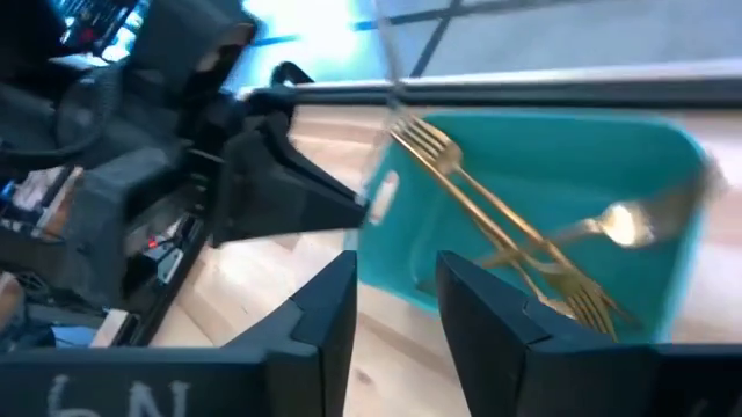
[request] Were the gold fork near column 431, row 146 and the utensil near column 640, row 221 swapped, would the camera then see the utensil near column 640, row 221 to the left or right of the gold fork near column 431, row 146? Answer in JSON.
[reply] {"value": "left"}
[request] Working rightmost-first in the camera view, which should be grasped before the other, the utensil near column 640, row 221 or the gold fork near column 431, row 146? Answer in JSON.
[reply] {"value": "the utensil"}
